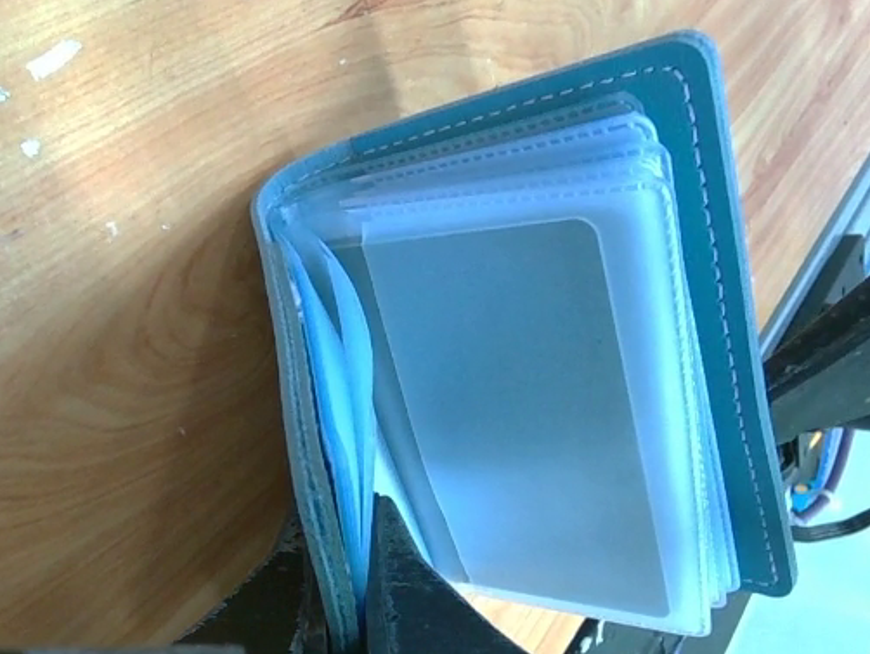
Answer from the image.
width (the card holder at [503, 257]):
7.2 cm
